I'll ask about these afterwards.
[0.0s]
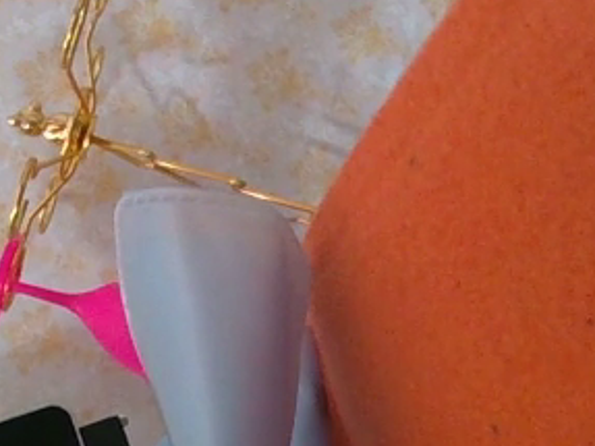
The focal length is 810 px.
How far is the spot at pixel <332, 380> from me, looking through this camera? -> around 0.102 m
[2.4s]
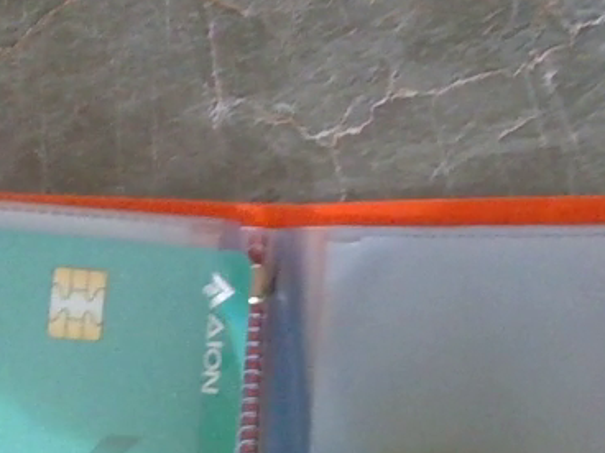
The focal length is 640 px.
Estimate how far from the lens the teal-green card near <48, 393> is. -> around 0.100 m
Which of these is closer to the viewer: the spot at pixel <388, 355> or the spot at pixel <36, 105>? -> the spot at pixel <388, 355>
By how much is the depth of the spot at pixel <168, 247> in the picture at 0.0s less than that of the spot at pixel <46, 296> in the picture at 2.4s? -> 0.021 m
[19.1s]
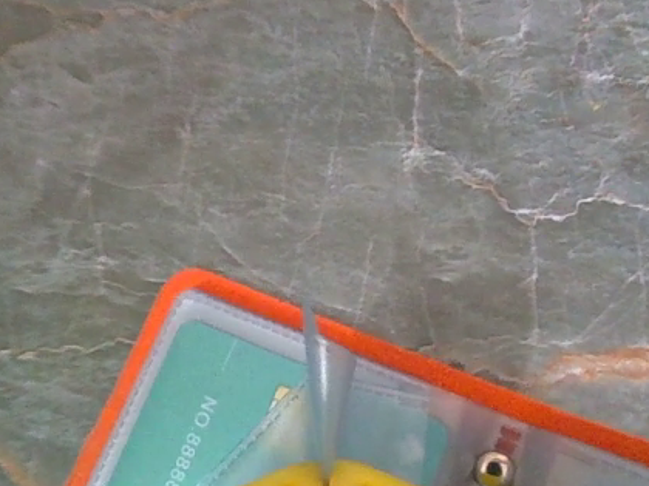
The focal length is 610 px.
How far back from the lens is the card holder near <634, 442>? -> around 0.104 m
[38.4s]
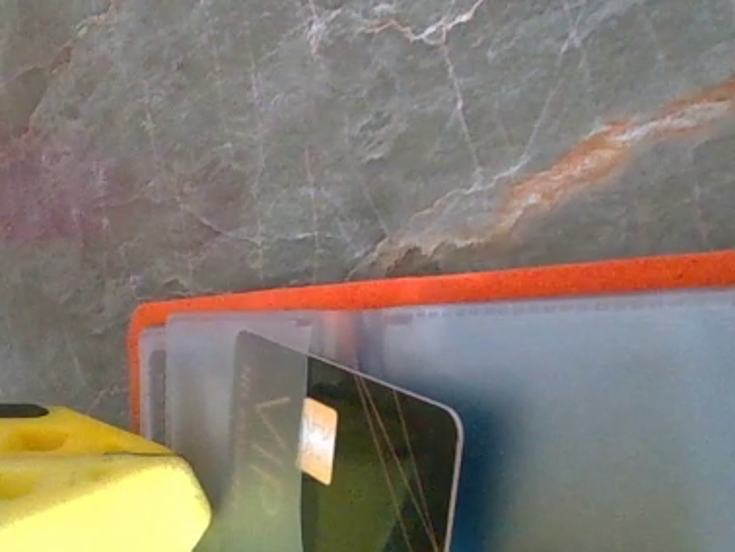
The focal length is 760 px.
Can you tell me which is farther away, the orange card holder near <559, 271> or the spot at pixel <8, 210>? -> the spot at pixel <8, 210>
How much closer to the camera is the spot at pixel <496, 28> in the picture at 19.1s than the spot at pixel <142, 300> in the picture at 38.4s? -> 0.039 m
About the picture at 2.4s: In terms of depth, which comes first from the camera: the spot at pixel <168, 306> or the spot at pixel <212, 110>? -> the spot at pixel <168, 306>
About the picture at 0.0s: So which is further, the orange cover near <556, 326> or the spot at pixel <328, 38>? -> the spot at pixel <328, 38>
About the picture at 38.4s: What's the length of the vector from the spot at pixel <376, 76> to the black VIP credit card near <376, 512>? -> around 0.067 m
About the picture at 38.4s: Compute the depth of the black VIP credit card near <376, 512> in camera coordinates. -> around 0.106 m
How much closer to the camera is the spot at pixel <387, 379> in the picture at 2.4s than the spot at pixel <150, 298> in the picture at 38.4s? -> 0.066 m
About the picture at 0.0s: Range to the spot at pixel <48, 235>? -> around 0.669 m
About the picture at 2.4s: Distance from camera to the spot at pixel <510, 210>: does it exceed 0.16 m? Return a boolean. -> false
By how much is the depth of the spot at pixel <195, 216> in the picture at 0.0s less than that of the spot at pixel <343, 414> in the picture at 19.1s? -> 0.029 m
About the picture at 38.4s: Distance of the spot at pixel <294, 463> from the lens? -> around 0.121 m
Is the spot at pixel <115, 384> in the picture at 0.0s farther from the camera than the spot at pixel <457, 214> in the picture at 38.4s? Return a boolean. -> true
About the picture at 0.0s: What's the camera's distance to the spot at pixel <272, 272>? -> around 0.085 m
